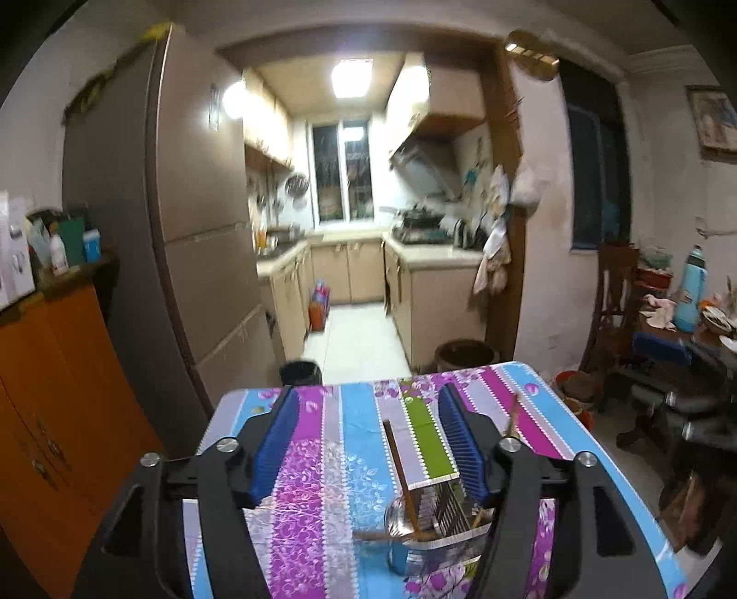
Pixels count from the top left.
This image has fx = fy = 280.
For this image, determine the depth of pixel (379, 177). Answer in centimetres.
I'd say 313.8 centimetres.
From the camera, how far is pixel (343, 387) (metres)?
0.629 metres or so.
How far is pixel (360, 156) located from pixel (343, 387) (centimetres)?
Somewhere around 324.6 centimetres.
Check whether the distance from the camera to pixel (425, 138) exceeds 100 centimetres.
Yes
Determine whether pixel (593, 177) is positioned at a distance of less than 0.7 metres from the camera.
No
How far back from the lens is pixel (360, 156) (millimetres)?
The camera is 3107 millimetres from pixel (360, 156).
